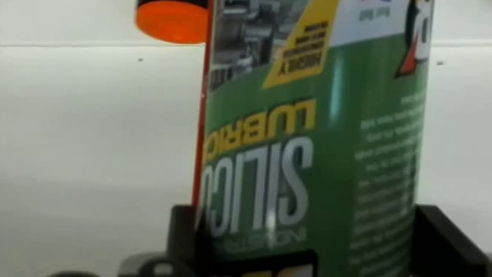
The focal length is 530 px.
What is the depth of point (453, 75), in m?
0.590
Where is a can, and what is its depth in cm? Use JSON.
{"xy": [319, 40], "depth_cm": 12.6}
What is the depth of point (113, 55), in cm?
70.0
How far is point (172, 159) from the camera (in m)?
0.650
